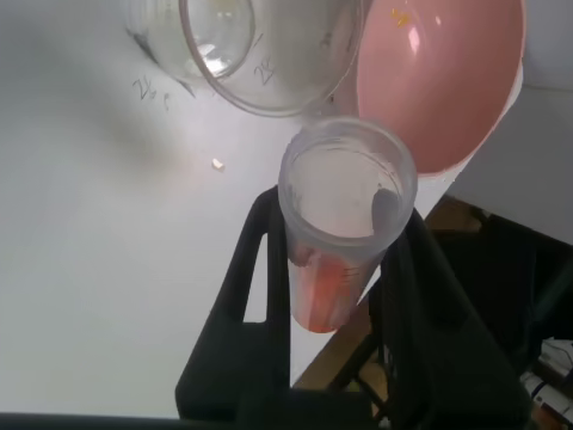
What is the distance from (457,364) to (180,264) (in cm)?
24.4

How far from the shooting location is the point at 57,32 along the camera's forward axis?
204mm

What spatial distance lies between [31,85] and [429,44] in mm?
269

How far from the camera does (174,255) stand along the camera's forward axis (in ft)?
0.93

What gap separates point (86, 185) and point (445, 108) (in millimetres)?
268

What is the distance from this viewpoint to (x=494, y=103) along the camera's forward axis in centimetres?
28.6

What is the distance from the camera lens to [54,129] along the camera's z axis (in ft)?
0.72

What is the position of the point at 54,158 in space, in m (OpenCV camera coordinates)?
(-0.132, -0.032, 0.225)

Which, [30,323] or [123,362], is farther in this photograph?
[123,362]

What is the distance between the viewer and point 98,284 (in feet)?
0.87

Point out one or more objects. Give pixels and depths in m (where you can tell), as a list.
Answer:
- pink bowl [445,84]: 0.308 m
- beaker [278,72]
- tube [338,227]

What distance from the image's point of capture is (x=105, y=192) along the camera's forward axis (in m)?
0.24

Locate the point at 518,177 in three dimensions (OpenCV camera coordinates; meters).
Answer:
(0.369, -0.060, 0.600)

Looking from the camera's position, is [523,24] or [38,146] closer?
[38,146]

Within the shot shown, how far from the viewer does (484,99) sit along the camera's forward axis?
29.1 centimetres

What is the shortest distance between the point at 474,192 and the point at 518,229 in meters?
0.17

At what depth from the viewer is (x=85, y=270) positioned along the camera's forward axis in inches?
10.12
